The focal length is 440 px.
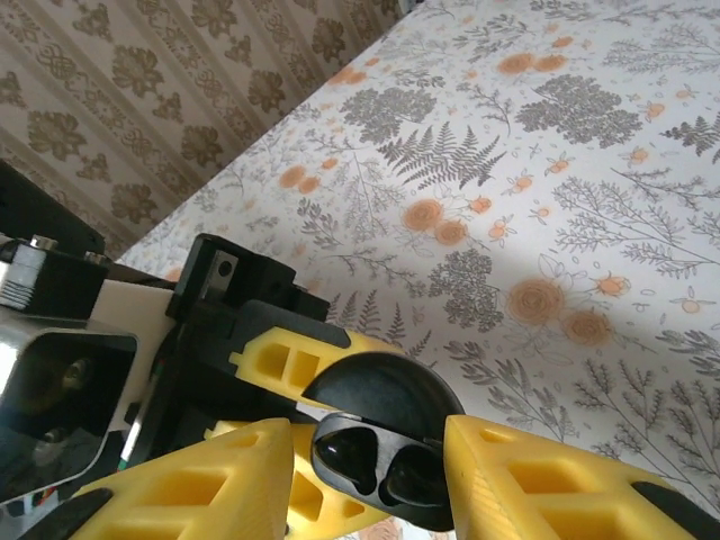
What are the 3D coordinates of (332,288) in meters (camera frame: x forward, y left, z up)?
(0.432, 0.030, -0.018)

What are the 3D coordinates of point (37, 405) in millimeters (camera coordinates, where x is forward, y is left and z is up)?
(102, 77, -32)

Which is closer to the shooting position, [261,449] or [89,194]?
[261,449]

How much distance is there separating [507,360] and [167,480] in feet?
0.94

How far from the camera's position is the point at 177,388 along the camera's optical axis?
0.495 feet

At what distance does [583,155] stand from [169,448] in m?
0.40

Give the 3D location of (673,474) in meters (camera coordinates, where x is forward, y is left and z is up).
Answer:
(0.242, -0.173, -0.114)

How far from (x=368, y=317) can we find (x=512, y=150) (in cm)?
22.2

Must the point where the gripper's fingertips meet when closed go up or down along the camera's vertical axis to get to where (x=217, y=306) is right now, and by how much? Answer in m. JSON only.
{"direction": "up", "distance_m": 0.023}

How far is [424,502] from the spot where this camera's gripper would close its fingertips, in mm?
27

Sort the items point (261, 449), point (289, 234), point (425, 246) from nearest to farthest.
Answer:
point (261, 449)
point (425, 246)
point (289, 234)

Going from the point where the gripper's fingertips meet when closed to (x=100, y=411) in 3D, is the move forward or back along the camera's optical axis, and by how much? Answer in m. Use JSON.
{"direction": "forward", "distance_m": 0.029}

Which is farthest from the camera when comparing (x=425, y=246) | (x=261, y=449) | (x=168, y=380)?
(x=425, y=246)

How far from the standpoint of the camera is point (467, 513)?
0.08 meters

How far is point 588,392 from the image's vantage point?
28.4 cm

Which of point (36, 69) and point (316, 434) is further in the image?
point (36, 69)

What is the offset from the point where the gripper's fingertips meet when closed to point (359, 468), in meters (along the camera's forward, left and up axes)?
(0.021, 0.002, -0.016)

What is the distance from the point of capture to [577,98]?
17.41 inches

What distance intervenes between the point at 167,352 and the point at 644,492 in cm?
14.9

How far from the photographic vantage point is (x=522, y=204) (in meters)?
0.40

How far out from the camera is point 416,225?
1.422 ft

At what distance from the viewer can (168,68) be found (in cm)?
63.4

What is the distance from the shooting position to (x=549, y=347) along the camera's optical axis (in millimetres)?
311

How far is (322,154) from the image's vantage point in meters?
0.58

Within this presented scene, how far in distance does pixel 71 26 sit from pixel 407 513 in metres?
0.69

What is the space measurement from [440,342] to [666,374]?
0.493 feet

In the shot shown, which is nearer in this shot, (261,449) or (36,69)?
(261,449)
